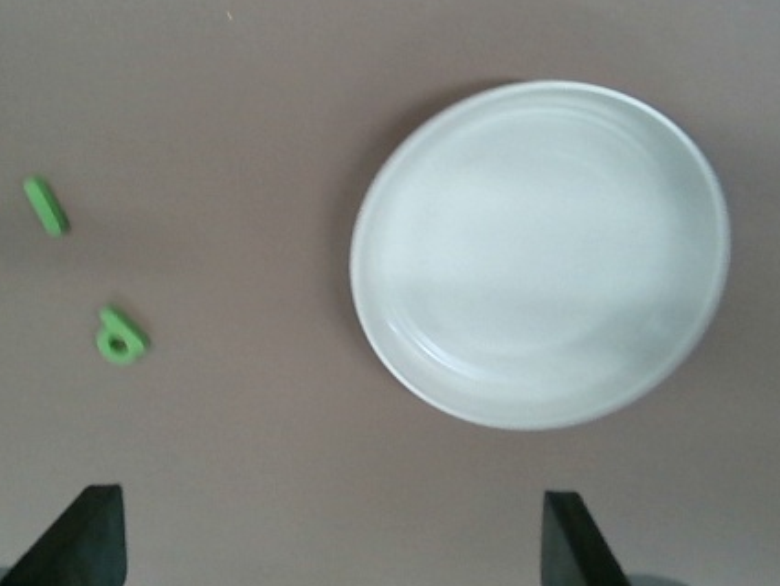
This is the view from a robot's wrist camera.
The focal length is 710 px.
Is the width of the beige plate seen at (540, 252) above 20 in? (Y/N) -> N
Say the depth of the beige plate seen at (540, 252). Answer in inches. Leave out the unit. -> 15.6
